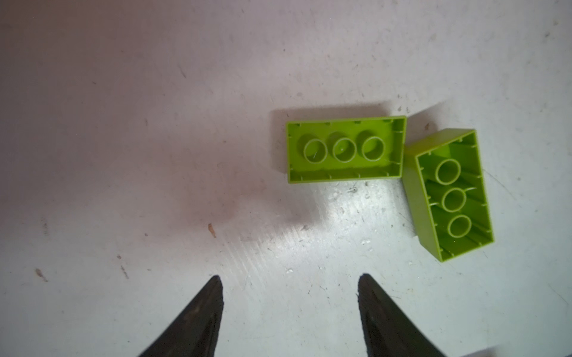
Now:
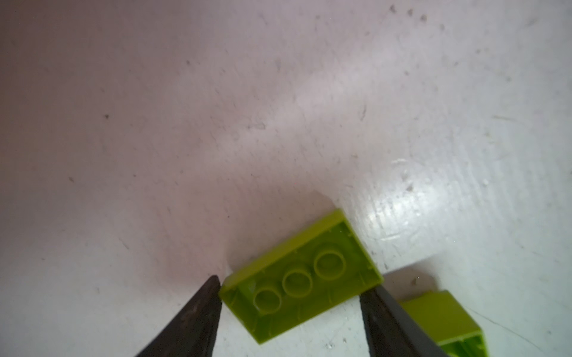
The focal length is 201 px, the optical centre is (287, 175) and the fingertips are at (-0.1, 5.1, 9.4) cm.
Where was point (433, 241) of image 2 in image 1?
[444, 88]
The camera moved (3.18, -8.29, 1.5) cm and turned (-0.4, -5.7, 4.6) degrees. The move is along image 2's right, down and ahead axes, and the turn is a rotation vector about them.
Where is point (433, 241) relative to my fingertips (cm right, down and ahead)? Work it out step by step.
Match in image 1: (444, 88)
Lens distortion: small
With the camera's turn undone = (444, 88) rotated by (0.4, 5.7, -4.6) degrees = (471, 64)
Shift in y = 64 - 241 = -177 px
Pixels from centre = 64 - 175 = -111 px
Depth = (focal length × move down - pixels from centre × move ahead) / shift = (201 × (-8.29) - (-111) × 1.5) / (-177) = (-1666.29 - (-166.5)) / (-177) = -1499.79 / (-177) = 8.5 cm
Right of the camera ≈ 6.1 cm
Down from the camera ≈ 2.6 cm
Offset = (right, down, depth) - fingertips = (6.1, 2.6, 8.5) - (-0.1, 5.1, 9.4) = (6.2, -2.5, -0.9) cm
Would closing now pinch that exact spot? no
